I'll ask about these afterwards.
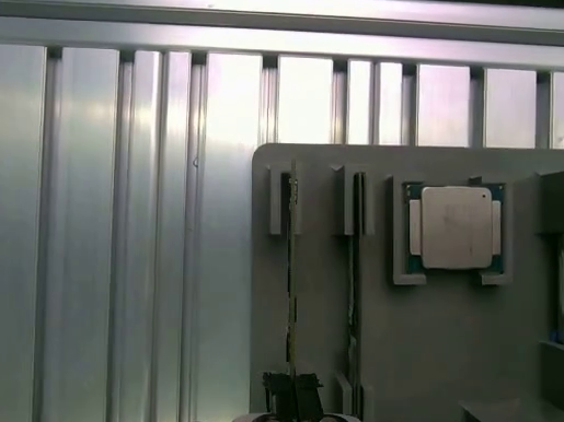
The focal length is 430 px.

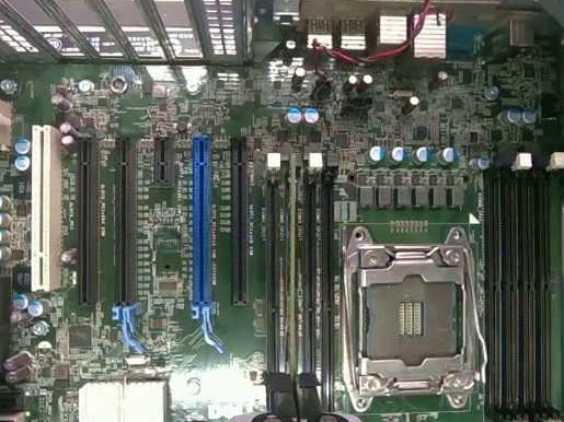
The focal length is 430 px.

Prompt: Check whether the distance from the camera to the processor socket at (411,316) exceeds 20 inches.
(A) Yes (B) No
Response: (B) No

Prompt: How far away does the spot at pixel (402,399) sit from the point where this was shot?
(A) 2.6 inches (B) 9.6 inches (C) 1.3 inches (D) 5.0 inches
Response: (B) 9.6 inches

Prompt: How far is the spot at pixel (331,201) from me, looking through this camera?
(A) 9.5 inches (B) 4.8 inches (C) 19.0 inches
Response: (A) 9.5 inches

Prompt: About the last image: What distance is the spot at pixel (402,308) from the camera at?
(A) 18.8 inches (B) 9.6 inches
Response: (B) 9.6 inches

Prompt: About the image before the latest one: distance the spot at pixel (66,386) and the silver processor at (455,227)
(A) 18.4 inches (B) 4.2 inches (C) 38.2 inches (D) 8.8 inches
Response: (D) 8.8 inches

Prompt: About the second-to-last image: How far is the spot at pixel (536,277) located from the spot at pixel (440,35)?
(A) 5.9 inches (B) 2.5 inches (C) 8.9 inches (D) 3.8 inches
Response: (A) 5.9 inches

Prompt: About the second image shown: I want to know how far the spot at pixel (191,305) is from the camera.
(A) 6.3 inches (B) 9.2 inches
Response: (B) 9.2 inches

